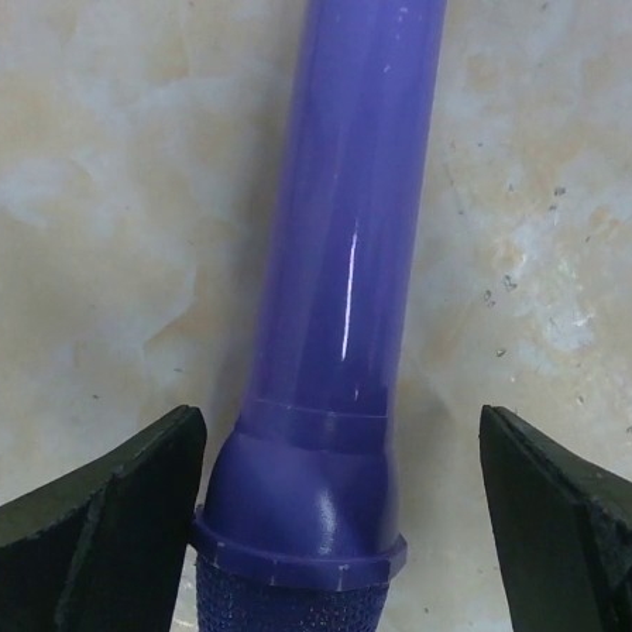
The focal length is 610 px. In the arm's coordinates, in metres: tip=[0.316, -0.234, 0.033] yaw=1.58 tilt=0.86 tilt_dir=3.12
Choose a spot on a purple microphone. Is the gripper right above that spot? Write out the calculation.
Purple microphone: at (299, 546)
Spot straight below the gripper: (341, 417)
Error right in the picture ~ -0.008 m
Error up in the picture ~ -0.021 m
Picture right, in the arm's axes = (cos(yaw), sin(yaw)) = (cos(1.58), sin(1.58)) = (-0.009, 1.000)
Picture up, in the arm's axes = (-sin(yaw), cos(yaw)) = (-1.000, -0.009)
Move = error right * picture right + error up * picture up = -0.008 * (-0.009, 1.000) + (-0.021) * (-1.000, -0.009) = (0.021, -0.008) m
Goal = tip + move = (0.316, -0.234) + (0.021, -0.008) = (0.337, -0.242) m
Length of the move = sqrt(0.021**2 + (-0.008)**2) = 0.022 m
Lined up (within 0.02 m)? 0.022 >= 0.02, so no
